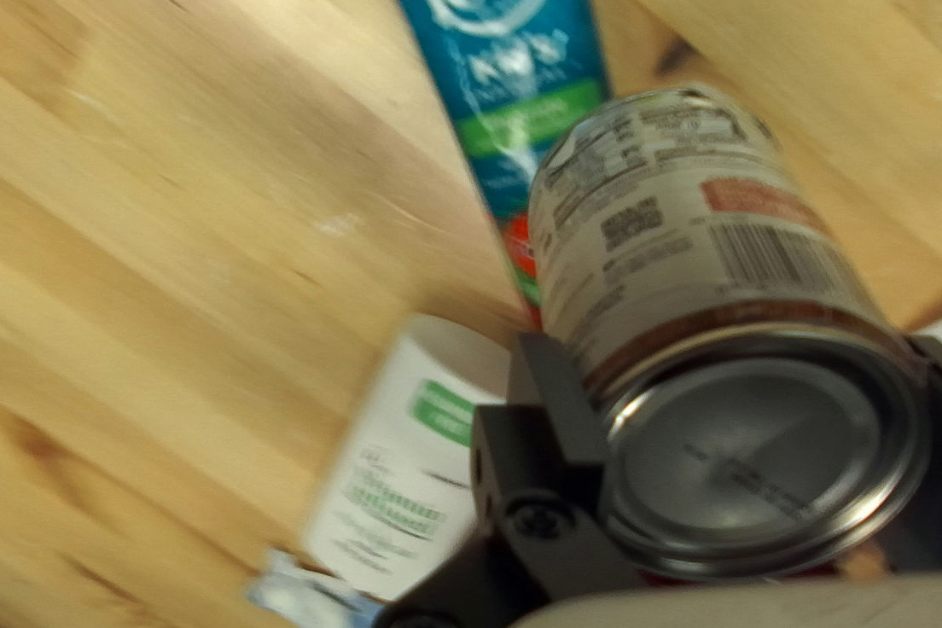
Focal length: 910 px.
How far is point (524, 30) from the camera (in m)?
0.227
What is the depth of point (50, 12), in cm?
28.2
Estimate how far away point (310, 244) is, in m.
0.308
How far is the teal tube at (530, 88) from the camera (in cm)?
23.0
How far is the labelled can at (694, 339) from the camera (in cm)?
12.7
